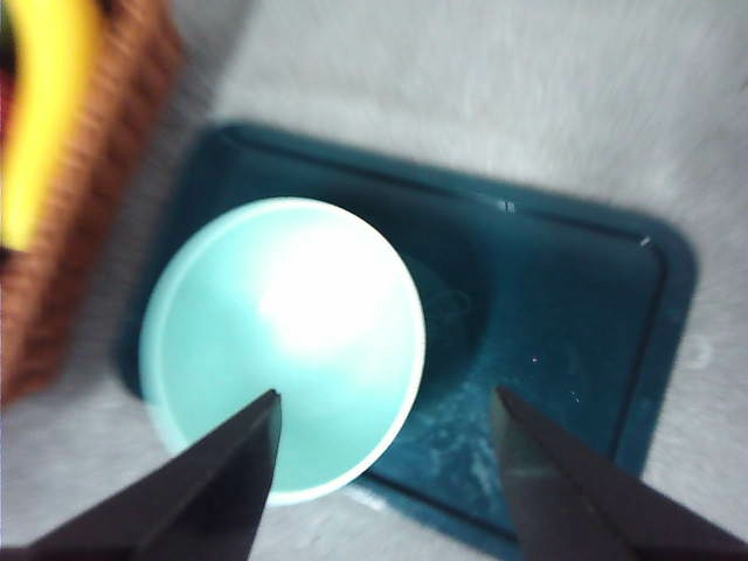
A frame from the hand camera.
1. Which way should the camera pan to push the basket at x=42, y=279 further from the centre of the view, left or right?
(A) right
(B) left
(A) right
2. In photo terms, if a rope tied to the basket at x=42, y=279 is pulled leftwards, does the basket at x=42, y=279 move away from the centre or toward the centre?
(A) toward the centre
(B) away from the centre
(B) away from the centre
